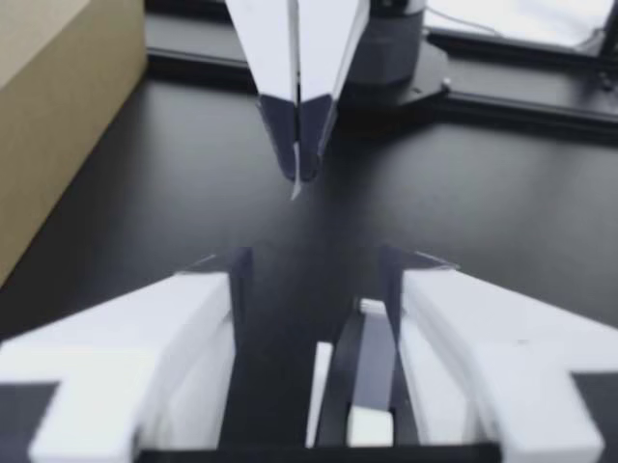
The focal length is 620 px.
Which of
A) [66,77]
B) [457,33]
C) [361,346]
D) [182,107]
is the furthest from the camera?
[457,33]

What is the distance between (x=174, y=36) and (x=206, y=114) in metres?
0.163

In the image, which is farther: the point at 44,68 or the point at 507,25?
the point at 507,25

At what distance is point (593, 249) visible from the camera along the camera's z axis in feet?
1.667

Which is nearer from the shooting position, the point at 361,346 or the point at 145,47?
the point at 361,346

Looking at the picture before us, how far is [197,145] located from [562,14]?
0.549m

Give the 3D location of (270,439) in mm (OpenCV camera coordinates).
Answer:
(-33, 122, 356)

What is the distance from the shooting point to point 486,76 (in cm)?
71.9

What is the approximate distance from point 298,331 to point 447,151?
0.875ft

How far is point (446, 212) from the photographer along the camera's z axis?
20.63 inches

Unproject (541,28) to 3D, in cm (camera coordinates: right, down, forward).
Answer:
(28.8, -27.1, 83.1)

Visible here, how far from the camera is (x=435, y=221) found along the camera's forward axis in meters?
0.513

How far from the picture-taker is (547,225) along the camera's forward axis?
52.5 centimetres

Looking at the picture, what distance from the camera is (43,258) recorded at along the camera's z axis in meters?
0.433

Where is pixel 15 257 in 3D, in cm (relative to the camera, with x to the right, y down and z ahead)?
(-21.5, 2.0, 42.3)

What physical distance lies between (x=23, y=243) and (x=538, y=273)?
381 mm

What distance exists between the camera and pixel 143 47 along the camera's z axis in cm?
62.5

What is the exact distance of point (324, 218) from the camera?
1.647ft

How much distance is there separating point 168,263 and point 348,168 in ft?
0.629

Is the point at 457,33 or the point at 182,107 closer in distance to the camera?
the point at 182,107

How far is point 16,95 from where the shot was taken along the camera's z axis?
1.280ft

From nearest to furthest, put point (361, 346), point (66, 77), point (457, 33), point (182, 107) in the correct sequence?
point (361, 346), point (66, 77), point (182, 107), point (457, 33)

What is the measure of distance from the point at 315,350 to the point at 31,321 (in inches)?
7.19
